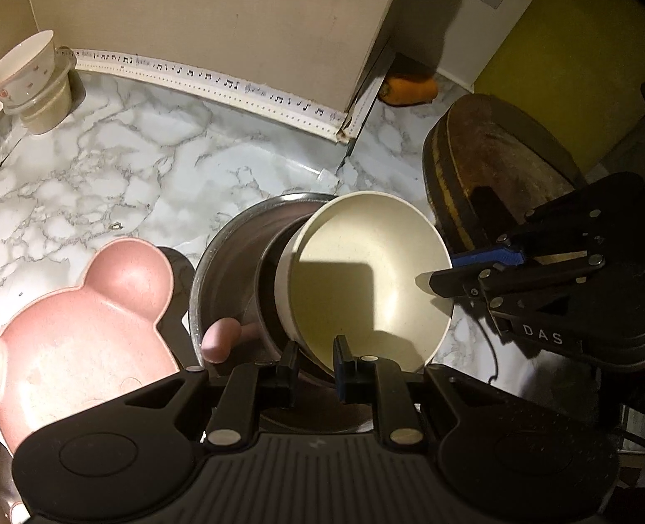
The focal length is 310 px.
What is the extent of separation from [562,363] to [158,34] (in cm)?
62.9

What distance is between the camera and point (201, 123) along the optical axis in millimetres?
315

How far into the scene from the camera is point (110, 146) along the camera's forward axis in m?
0.287

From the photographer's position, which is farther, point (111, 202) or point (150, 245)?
point (111, 202)

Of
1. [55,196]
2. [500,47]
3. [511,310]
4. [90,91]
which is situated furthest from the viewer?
[500,47]

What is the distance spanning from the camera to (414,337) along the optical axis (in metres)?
0.199

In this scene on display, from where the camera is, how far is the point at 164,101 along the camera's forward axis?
29.6cm

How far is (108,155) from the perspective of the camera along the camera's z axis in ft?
0.926

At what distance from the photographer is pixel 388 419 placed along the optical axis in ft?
0.215

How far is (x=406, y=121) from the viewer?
0.399 m

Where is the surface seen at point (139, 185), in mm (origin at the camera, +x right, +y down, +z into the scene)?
(-191, -82, 278)

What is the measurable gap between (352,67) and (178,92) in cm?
19.0

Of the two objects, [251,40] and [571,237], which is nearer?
[571,237]

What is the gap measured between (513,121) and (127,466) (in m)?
0.536

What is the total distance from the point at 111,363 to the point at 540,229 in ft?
1.017

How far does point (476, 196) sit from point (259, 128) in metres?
0.236

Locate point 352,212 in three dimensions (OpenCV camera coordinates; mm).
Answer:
(19, -31, 196)

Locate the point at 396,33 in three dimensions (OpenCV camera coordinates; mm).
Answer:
(110, -337, 360)

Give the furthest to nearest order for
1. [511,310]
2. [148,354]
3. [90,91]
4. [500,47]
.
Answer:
[500,47]
[90,91]
[148,354]
[511,310]

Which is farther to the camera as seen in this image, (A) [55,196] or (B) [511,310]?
(A) [55,196]

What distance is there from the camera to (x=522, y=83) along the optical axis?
0.388 meters

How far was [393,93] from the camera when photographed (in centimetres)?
37.5

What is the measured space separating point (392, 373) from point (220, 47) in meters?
0.301
